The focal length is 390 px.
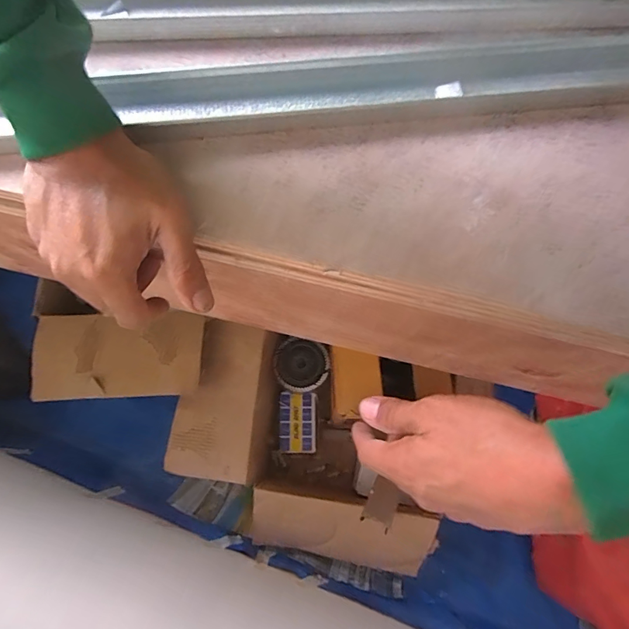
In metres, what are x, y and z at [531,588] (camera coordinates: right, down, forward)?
(0.452, 0.573, 0.824)

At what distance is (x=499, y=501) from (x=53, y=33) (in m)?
0.35

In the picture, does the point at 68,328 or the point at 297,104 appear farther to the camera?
the point at 68,328

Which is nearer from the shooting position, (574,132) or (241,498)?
(574,132)

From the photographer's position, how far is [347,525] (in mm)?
690

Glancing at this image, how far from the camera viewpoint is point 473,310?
0.29 m

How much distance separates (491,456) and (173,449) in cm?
65.6

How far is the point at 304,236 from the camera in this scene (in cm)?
28.6

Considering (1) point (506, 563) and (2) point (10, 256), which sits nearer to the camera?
(2) point (10, 256)

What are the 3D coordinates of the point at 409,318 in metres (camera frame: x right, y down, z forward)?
(0.082, 0.004, 0.341)

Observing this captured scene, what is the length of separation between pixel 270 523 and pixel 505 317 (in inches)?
25.48

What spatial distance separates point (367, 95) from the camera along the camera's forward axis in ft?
1.06

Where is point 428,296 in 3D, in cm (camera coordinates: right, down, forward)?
(8.3, -1.3, 28.7)

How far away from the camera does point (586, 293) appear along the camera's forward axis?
269mm

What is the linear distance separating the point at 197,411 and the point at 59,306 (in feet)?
1.42

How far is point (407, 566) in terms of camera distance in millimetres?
736

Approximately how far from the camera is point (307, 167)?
30.4 centimetres

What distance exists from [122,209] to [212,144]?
0.321 ft

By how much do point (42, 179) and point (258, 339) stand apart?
54.6cm

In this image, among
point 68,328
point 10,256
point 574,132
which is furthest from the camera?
point 68,328

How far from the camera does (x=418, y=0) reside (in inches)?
13.99

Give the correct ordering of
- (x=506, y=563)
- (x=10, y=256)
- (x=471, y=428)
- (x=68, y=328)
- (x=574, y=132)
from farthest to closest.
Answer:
(x=506, y=563) → (x=68, y=328) → (x=10, y=256) → (x=574, y=132) → (x=471, y=428)

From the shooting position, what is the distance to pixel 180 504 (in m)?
0.83
